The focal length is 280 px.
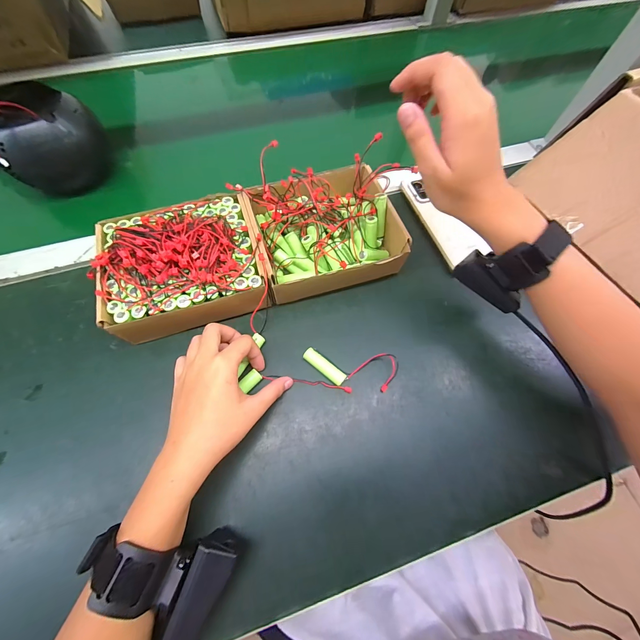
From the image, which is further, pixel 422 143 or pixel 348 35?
pixel 348 35

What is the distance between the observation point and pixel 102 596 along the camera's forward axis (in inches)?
7.03

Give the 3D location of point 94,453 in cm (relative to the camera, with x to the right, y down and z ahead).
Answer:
(-21.6, 12.8, 27.1)

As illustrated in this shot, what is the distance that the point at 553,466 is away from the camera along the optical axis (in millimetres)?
276

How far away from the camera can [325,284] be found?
308 mm

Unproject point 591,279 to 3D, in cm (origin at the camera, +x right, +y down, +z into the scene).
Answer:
(22.7, -3.4, 23.7)

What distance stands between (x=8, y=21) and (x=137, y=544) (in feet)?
2.69

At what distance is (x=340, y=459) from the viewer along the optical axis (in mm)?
272

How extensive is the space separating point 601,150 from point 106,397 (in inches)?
24.01

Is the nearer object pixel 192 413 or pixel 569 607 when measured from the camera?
pixel 192 413

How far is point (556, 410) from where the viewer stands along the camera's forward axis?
0.979 feet

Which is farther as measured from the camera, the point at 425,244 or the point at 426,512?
the point at 425,244

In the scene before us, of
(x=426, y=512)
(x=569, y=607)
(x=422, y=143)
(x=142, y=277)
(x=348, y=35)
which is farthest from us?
(x=569, y=607)

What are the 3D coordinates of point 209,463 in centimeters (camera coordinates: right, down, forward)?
(-8.4, 10.9, 21.5)

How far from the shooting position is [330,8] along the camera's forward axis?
0.60m

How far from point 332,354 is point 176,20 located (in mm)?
807

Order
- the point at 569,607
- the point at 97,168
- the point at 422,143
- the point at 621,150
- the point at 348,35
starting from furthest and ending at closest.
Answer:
the point at 569,607
the point at 348,35
the point at 97,168
the point at 621,150
the point at 422,143

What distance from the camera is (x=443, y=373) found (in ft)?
1.02

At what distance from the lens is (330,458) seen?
0.893 ft

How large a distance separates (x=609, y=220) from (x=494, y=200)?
0.687 feet

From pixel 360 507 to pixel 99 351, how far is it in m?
0.32

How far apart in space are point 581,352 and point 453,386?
0.11 metres

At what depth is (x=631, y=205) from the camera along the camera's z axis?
311 mm
